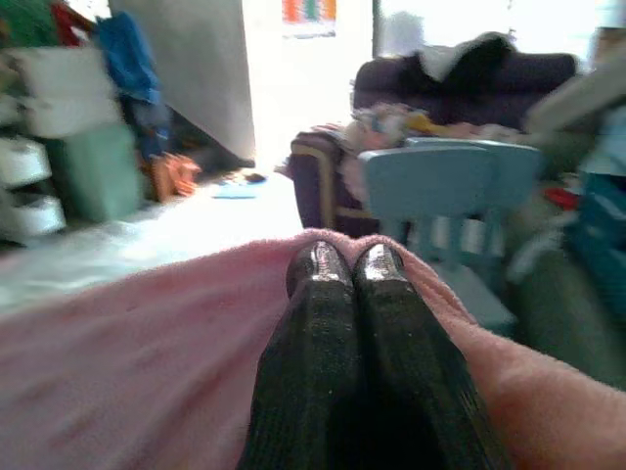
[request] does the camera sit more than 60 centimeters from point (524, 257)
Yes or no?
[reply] Yes
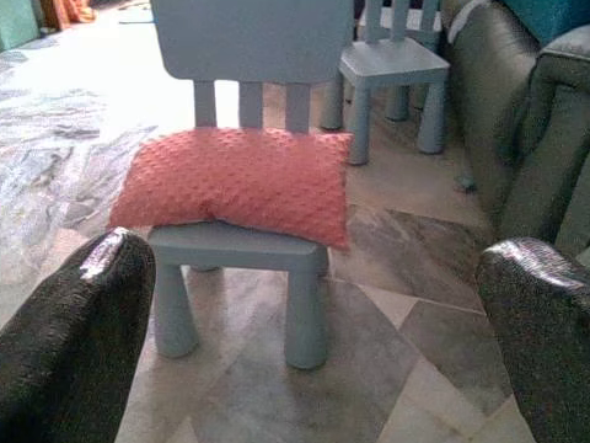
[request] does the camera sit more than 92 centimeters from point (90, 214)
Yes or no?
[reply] Yes
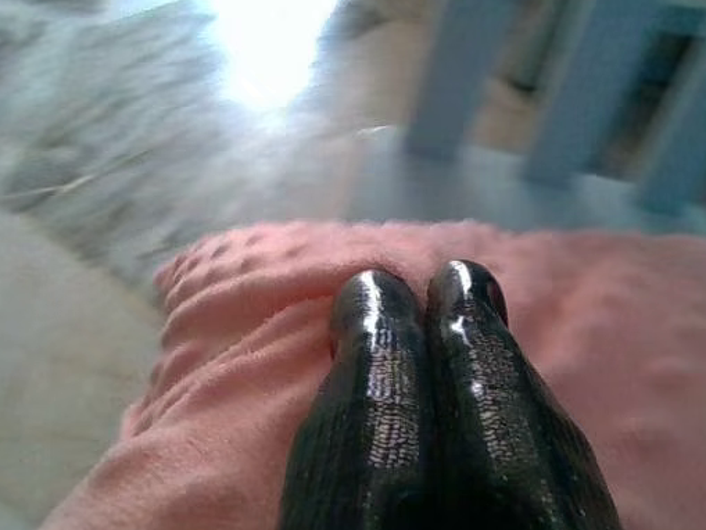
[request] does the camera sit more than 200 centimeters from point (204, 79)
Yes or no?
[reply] No
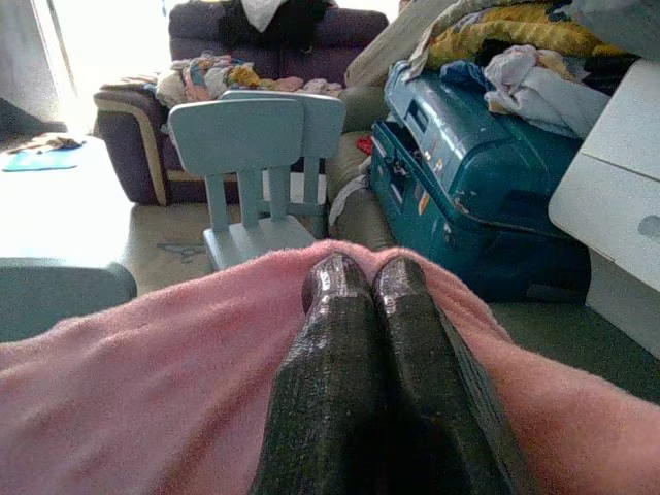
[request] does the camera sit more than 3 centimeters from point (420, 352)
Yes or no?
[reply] Yes
